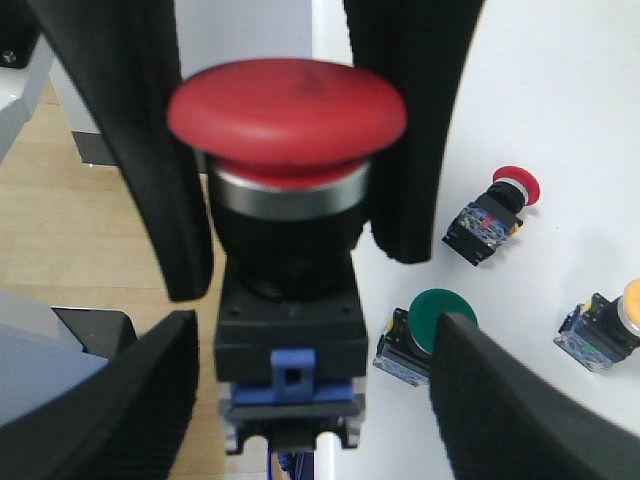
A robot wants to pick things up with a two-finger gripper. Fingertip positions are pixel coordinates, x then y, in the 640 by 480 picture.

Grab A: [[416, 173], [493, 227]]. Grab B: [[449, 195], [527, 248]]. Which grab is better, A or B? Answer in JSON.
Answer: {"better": "B", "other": "finger_hits_object"}

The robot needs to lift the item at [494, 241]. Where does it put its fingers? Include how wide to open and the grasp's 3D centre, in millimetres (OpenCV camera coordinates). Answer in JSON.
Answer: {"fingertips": [[458, 197], [520, 246]], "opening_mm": 59, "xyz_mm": [135, -5, 388]}

